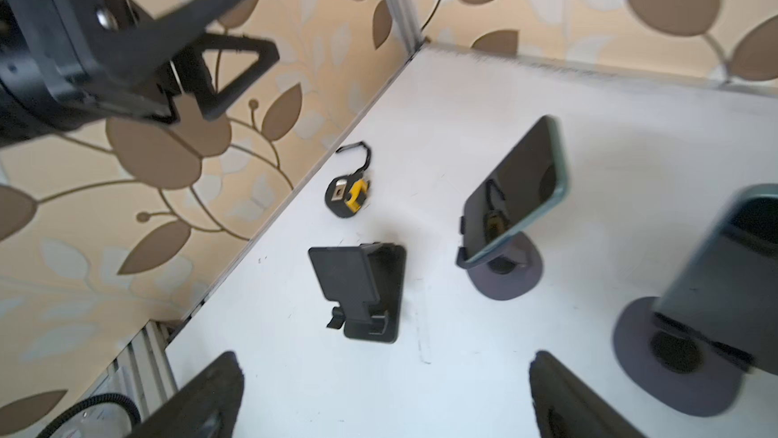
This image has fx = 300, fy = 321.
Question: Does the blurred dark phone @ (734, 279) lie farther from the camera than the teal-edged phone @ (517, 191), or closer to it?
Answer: closer

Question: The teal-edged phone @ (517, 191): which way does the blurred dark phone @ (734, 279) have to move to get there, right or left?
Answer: left

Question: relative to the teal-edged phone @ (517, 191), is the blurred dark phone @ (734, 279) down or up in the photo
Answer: down

